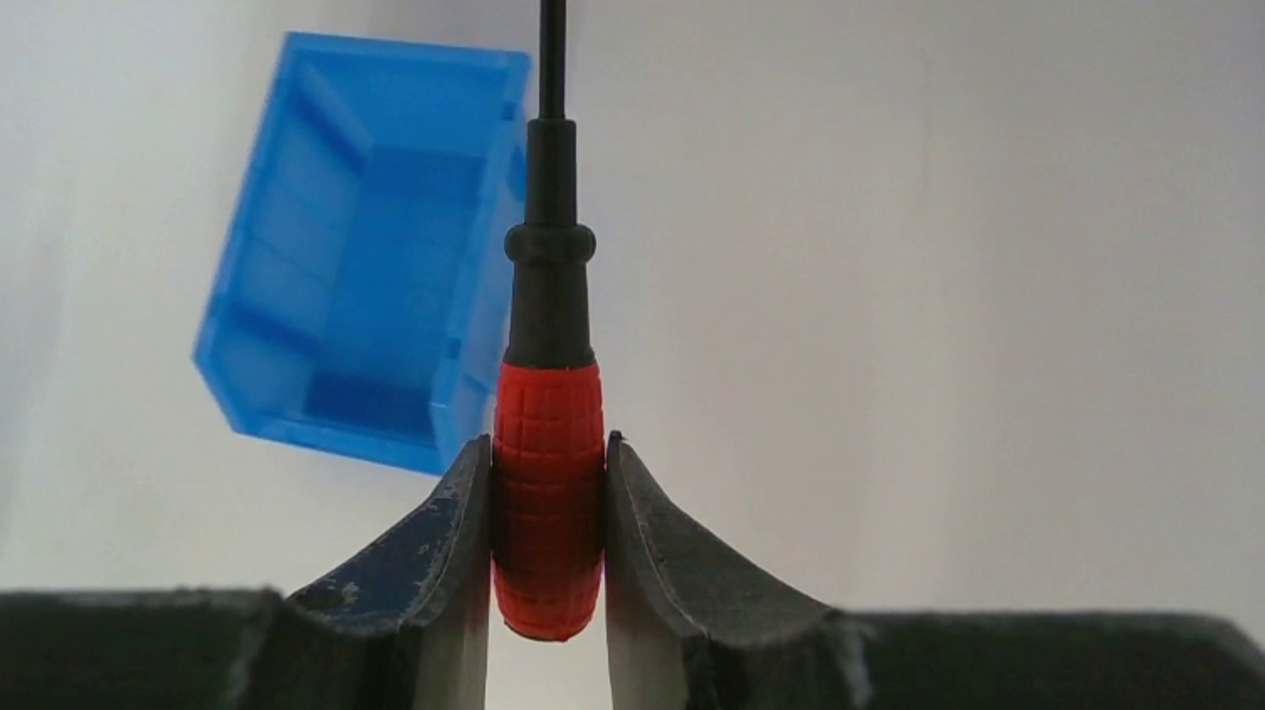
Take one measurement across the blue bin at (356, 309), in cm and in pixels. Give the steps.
True span ≈ 24.3 cm
Opposite edges: (328, 450), (410, 44)
Span in pixels = √((410 − 328)² + (450 − 44)²) = 414 px
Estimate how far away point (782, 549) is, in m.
0.437
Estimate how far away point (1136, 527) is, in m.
0.412
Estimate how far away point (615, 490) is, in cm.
11.7
